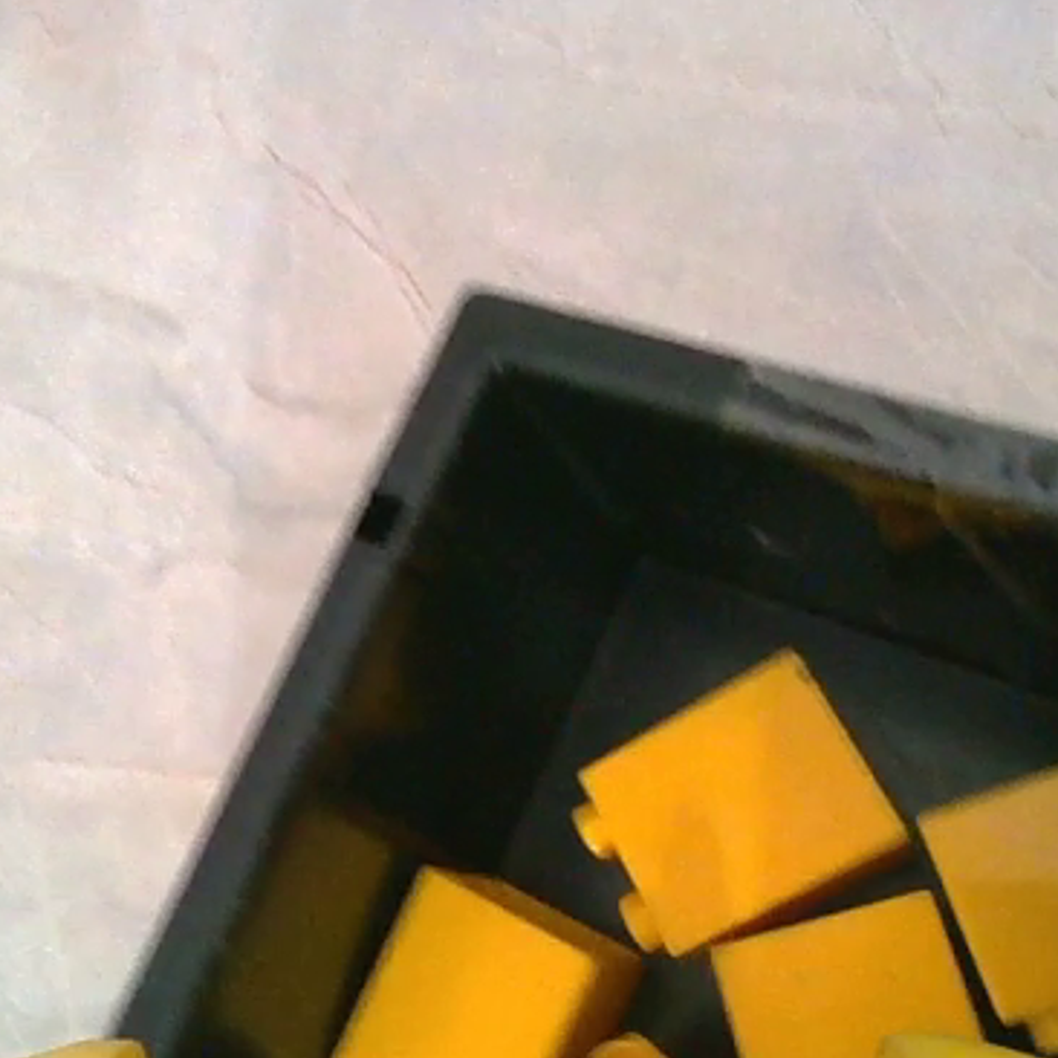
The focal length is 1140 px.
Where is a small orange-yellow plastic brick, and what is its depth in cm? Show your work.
Pixel: (729, 810)
Endpoints: (623, 860), (850, 746)
Span in the image = sqrt((850 - 623)**2 + (860 - 746)**2) = 254 px
Physical span ~ 3.7 cm
Distance = focal length * physical span / span in the image = 1140 * 3.7 / 254 = 16.6 cm
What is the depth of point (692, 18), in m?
0.25
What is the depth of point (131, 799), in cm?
25.3
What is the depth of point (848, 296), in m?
0.22
